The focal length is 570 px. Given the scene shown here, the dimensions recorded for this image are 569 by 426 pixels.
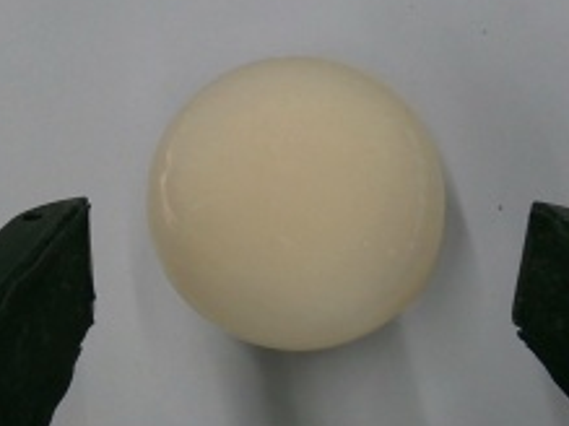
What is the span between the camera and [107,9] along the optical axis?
0.167 m

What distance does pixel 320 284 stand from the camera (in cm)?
11.1

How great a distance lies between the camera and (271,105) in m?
0.122

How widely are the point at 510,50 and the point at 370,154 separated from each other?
0.072 m

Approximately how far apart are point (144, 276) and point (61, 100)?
5.9 cm

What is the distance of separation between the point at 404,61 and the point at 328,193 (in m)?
0.065

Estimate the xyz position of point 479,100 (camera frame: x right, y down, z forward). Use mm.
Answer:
(53, -31, 157)

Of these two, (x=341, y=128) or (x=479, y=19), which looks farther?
(x=479, y=19)

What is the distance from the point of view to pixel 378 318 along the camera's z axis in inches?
4.58

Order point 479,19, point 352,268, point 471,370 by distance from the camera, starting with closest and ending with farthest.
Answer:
point 352,268
point 471,370
point 479,19

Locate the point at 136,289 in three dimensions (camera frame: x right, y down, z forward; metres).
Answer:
(-0.039, 0.020, 0.148)

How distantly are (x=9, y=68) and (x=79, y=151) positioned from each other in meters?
0.036

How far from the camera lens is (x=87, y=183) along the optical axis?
0.155 metres

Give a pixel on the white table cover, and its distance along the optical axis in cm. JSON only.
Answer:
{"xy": [541, 32], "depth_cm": 16.1}

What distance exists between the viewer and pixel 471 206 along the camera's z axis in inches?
5.94

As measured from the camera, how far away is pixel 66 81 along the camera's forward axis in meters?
0.162

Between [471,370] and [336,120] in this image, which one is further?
[471,370]

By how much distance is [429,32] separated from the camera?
0.162 metres

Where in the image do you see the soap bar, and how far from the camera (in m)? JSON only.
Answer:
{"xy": [297, 198], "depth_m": 0.115}
